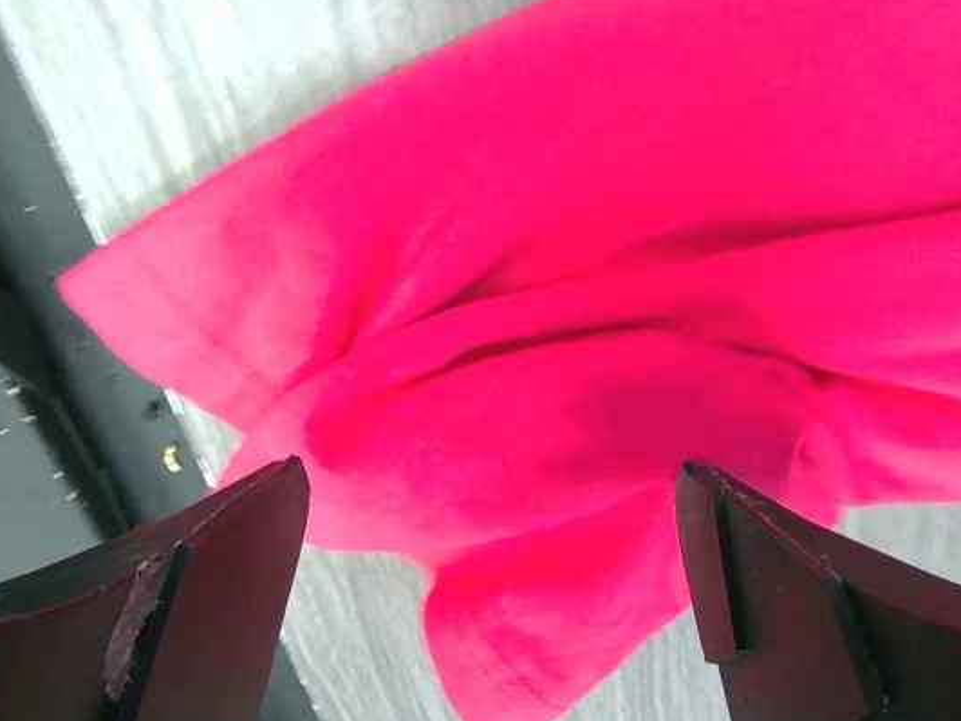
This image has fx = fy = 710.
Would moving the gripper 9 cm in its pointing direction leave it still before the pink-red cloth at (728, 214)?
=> no
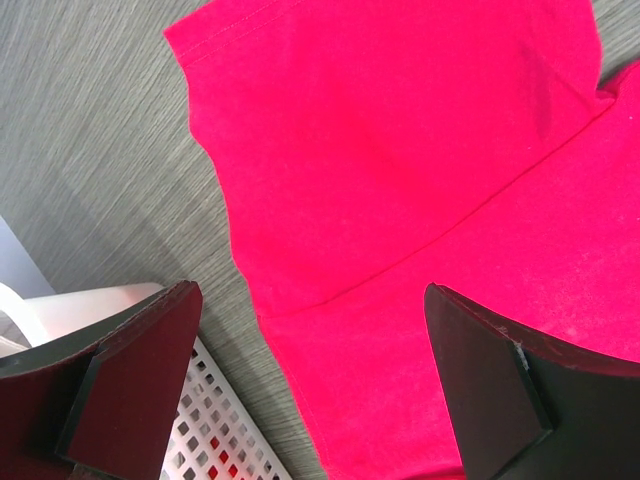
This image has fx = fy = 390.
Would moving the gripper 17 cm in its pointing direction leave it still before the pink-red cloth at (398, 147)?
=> no
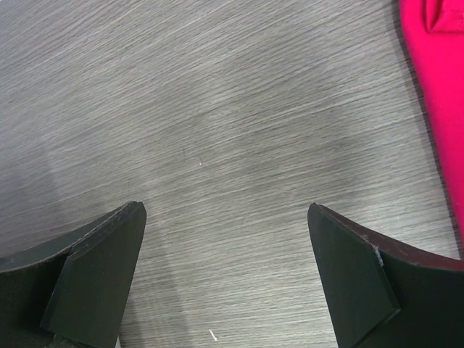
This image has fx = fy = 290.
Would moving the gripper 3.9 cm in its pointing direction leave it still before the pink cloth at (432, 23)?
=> yes
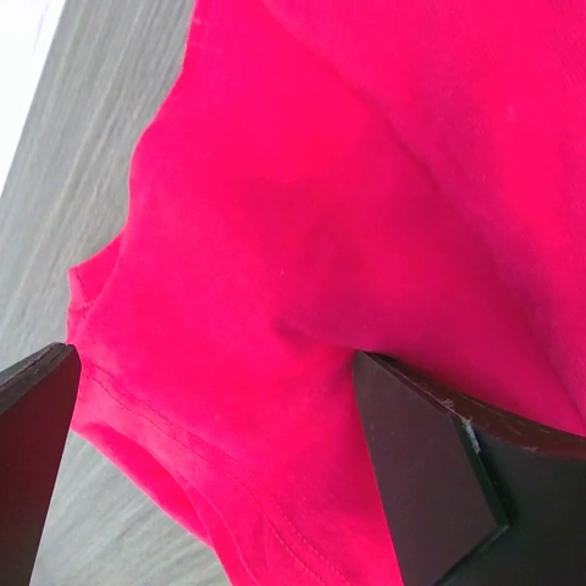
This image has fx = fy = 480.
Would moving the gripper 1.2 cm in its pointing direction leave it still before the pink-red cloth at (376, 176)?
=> yes
